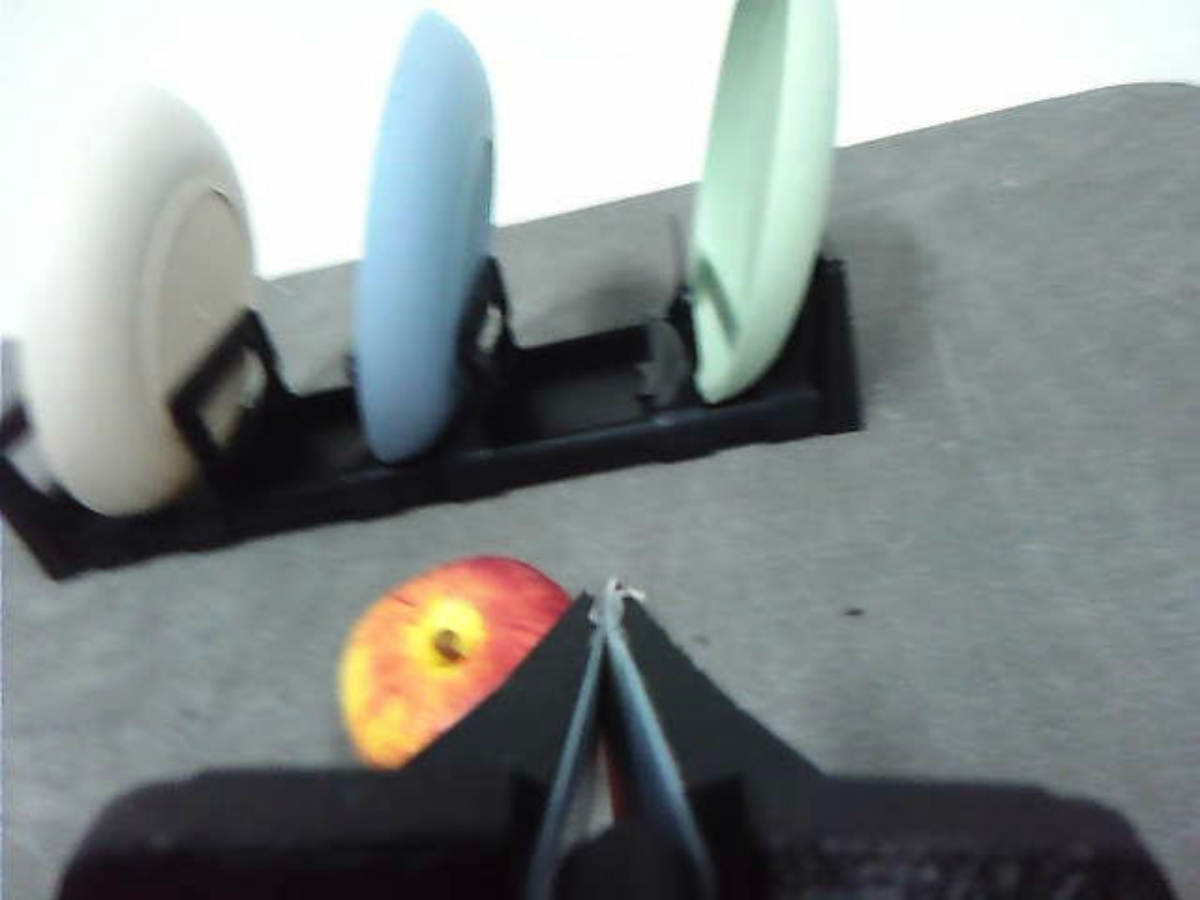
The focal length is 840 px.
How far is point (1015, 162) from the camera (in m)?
0.587
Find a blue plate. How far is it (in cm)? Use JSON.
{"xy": [426, 254], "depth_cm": 31.2}
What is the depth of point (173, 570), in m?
0.406
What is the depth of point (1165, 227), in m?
0.462
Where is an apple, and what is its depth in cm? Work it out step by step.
Location: (439, 642)
Endpoints: (345, 721), (531, 566)
Size in the image = √((531 − 345)² + (721 − 566)²) = 242 px
True size ≈ 6.4 cm
Distance = focal length × true size ÷ size in the image = 840 × 6.4 ÷ 242 = 22.2 cm
